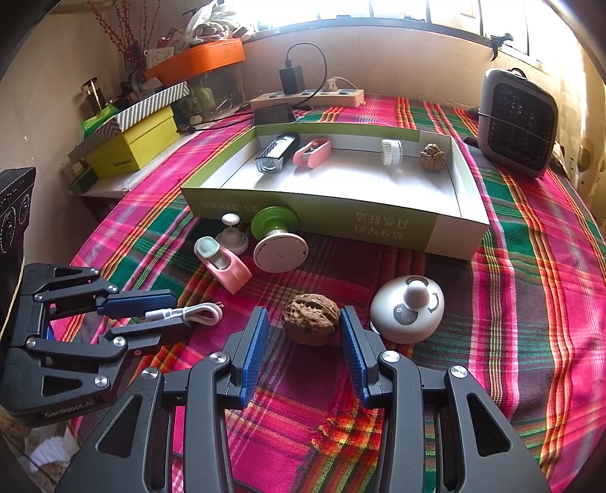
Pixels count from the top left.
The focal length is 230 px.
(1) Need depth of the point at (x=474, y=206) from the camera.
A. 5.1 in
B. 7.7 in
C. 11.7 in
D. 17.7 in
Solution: A
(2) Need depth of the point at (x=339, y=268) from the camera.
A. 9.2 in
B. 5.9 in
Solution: B
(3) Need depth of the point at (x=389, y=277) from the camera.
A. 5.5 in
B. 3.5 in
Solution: A
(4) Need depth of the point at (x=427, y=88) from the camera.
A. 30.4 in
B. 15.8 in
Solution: B
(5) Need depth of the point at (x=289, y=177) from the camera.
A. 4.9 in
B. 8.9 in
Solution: B
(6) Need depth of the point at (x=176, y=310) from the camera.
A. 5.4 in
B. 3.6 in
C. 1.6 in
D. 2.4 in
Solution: A
